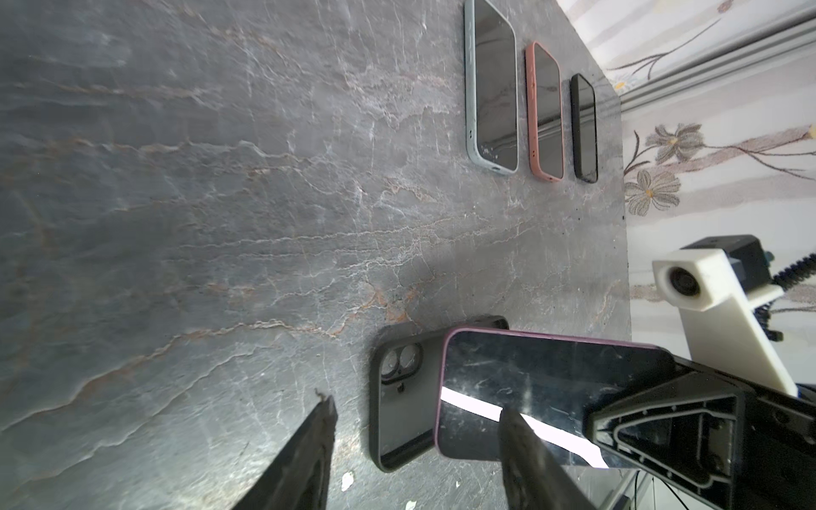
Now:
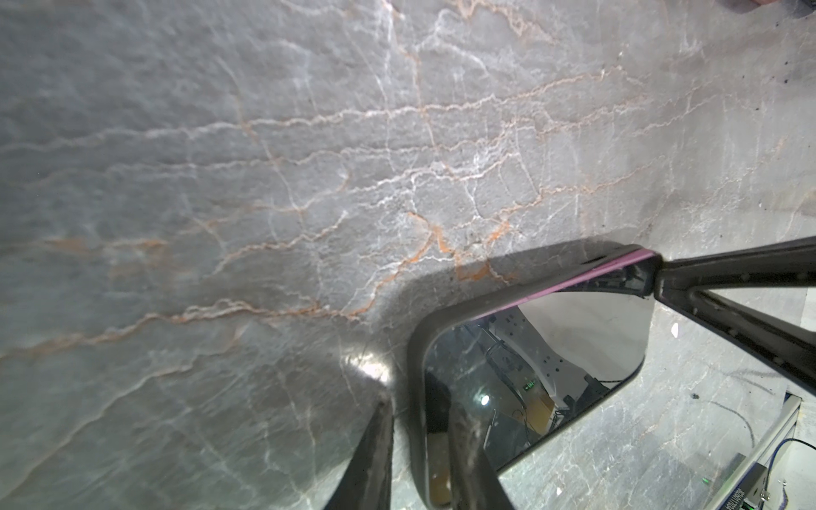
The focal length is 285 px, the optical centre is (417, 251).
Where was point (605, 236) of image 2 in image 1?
[475, 301]
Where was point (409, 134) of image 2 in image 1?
[366, 243]
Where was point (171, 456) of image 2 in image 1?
[233, 404]
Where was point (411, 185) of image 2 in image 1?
[366, 268]
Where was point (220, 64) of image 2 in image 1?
[289, 214]
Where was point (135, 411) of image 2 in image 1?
[223, 374]
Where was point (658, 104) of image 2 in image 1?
[499, 230]
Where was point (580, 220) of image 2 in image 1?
[458, 291]
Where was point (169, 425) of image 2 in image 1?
[236, 385]
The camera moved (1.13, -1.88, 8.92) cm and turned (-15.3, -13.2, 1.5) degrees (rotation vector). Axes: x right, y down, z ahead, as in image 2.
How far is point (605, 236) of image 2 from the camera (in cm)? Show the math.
In image 1: (475, 301)
Lens distortion: small
With the camera's turn undone = (475, 301) rotated by (15.3, 13.2, -1.5) degrees = (548, 222)
Shift in x = 548 - 605 = -57 px
Pixels from centre = 548 - 417 = 131 px
Depth = (focal length × move right - pixels from centre × move ahead) / shift = (285 × 1.13 - 131 × 8.92) / (-57) = (322.05 - 1168.52) / (-57) = -846.47 / (-57) = 14.9 cm
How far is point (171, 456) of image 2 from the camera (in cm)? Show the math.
In image 1: (233, 404)
Lens distortion: small, but non-square pixels can throw off triangulation
Estimated depth ≈ 7.1 cm
